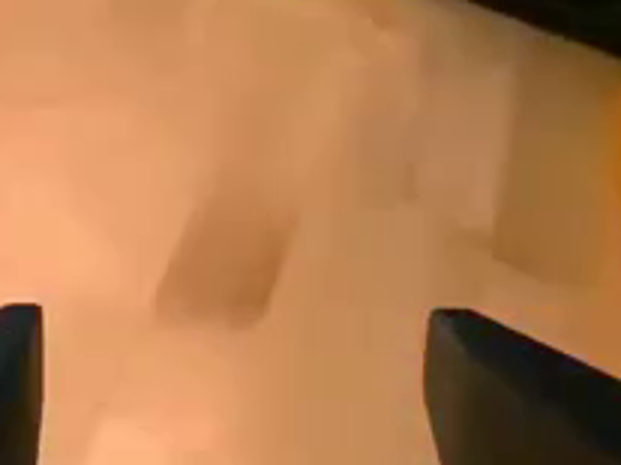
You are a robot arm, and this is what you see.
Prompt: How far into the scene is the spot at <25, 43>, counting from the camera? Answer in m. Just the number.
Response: 0.487

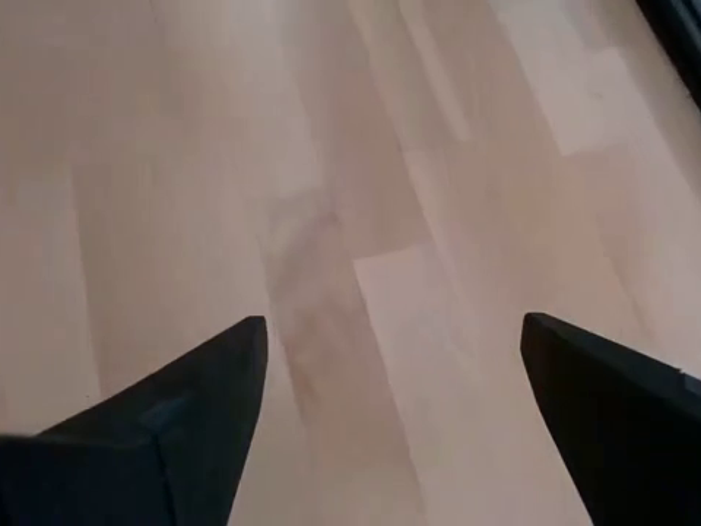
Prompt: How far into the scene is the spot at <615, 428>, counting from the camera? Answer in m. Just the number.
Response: 0.076

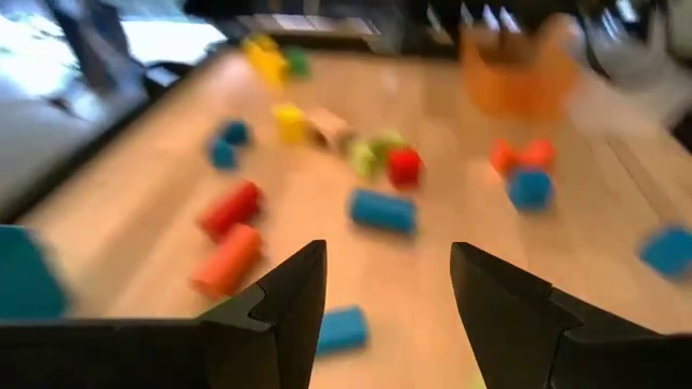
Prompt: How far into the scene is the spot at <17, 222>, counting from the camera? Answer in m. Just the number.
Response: 0.334

